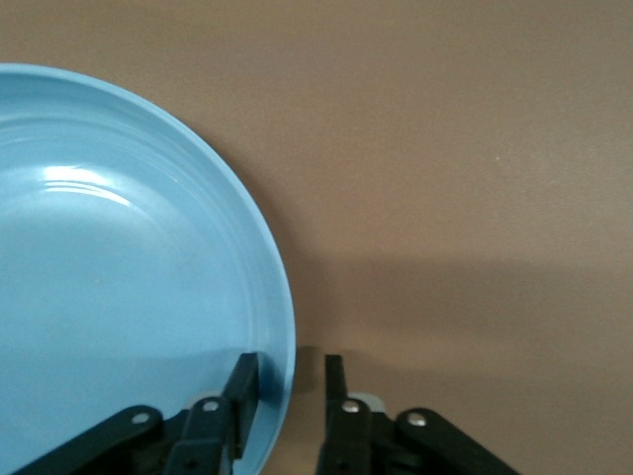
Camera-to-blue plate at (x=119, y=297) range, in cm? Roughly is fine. ~16 cm
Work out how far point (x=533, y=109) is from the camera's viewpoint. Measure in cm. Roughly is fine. ~16 cm
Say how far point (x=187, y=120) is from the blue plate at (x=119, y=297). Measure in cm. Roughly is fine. ~8 cm
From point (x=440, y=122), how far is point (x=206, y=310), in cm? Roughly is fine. ~13 cm
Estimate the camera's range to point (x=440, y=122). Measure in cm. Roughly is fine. ~16 cm
